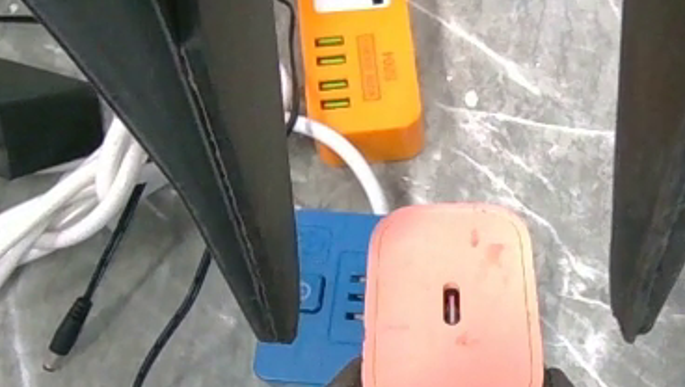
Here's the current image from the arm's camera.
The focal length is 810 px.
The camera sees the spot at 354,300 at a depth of 0.265 m.
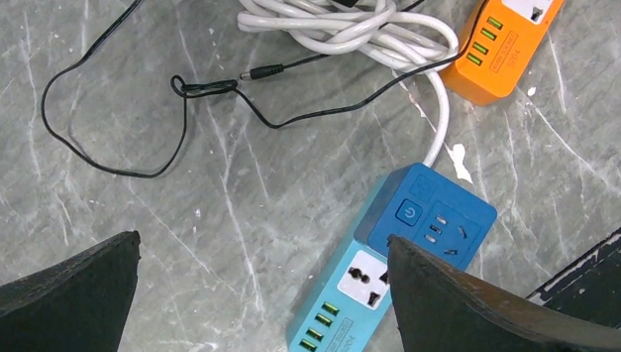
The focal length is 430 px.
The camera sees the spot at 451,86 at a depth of 0.352 m.
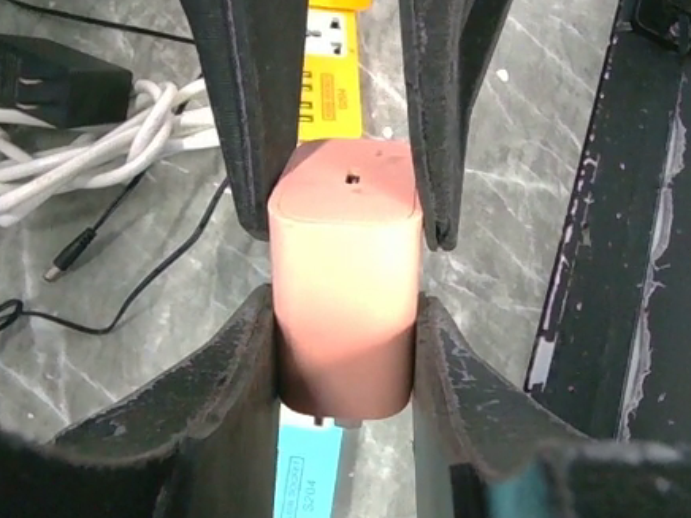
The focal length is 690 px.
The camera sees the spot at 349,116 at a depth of 0.412 m.
